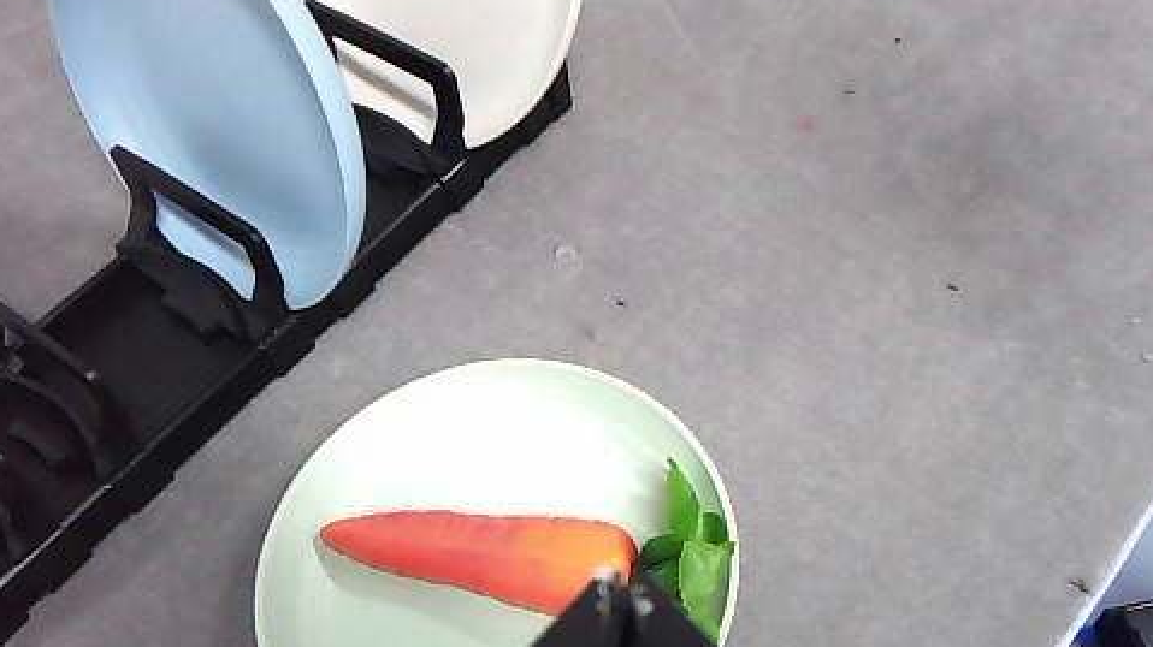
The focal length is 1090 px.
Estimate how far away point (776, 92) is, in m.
0.635
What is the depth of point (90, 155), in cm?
65.0
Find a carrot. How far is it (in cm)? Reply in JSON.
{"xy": [533, 564], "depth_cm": 44.9}
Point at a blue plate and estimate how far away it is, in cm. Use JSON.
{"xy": [200, 66], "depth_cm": 52.1}
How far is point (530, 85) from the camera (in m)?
0.569
